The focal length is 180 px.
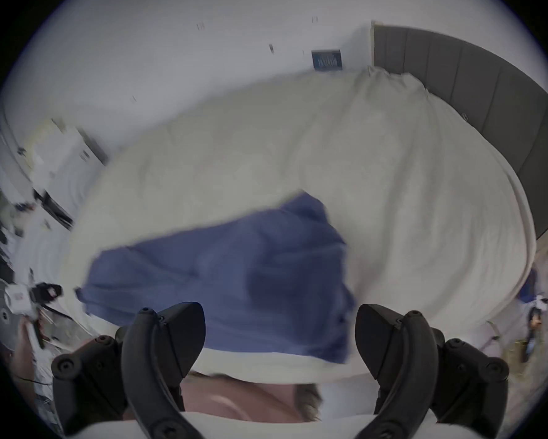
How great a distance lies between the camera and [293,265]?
22.6 cm

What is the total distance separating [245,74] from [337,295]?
3.842 feet

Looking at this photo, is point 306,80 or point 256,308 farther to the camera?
point 306,80

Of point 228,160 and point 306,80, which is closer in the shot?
point 228,160

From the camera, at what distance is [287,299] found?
207 millimetres

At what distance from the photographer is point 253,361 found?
0.587 feet

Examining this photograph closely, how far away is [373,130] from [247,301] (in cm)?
41.8

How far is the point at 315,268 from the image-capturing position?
0.707 feet

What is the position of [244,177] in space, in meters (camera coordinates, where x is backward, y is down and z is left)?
(-0.339, -0.082, 0.059)

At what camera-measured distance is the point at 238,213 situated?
0.297 m

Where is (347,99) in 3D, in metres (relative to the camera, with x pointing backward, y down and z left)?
(-0.417, -0.362, -0.216)

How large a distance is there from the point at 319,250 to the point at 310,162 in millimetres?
171

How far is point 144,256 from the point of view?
0.302 metres

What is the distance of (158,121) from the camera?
96.9 centimetres

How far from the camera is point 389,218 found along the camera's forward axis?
22.2 cm

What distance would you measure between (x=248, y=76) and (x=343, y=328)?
3.962 feet

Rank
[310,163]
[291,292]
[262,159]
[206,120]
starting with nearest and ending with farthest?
[291,292] → [310,163] → [262,159] → [206,120]

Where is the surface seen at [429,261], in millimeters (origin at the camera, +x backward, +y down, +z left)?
(-175, 57, -214)

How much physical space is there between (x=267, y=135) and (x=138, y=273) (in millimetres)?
426

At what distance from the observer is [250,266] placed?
239mm

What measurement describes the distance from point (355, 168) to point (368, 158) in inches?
1.60

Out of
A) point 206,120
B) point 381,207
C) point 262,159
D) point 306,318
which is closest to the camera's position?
point 306,318

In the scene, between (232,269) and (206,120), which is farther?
(206,120)
